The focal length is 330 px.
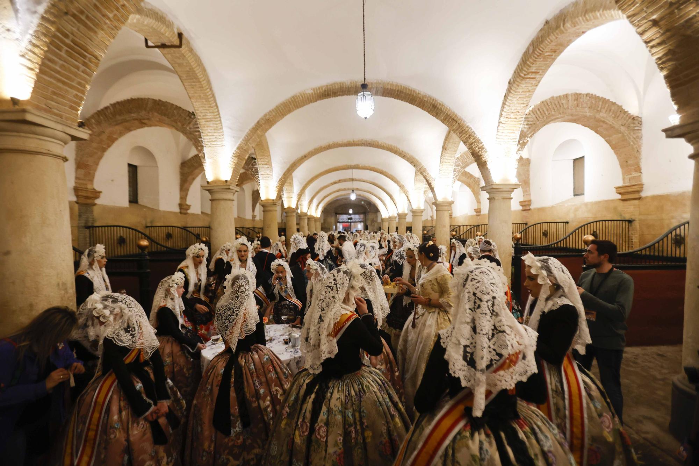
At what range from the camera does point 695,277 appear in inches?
117

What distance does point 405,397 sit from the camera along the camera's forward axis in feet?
11.1

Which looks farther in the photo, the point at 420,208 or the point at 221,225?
the point at 420,208

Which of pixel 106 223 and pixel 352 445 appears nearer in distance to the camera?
pixel 352 445

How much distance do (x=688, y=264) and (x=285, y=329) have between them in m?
4.12

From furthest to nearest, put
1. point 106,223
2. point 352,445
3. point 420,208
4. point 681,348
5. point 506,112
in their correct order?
point 420,208, point 106,223, point 506,112, point 681,348, point 352,445

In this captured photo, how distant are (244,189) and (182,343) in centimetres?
2033

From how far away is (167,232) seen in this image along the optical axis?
13.8 meters

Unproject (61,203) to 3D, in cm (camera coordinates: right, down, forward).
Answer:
(-271, -28, 310)

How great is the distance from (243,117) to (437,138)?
7.31 m

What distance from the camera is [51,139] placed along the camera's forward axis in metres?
3.00

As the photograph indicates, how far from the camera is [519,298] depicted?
6324mm

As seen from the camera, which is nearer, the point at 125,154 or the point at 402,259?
the point at 402,259

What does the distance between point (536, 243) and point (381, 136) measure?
800 centimetres

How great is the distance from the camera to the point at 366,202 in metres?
40.3

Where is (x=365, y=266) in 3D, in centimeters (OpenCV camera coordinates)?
(13, 28, 277)

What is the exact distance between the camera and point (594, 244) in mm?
3164

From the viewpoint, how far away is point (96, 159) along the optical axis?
1052 cm

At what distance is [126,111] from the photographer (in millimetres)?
9891

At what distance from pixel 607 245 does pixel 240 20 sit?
23.6 ft

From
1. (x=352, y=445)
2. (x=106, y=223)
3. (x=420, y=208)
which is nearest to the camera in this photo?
(x=352, y=445)

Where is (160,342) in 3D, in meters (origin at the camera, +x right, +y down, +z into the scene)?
(-1.74, 1.00, 3.03)

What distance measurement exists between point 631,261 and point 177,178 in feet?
53.1
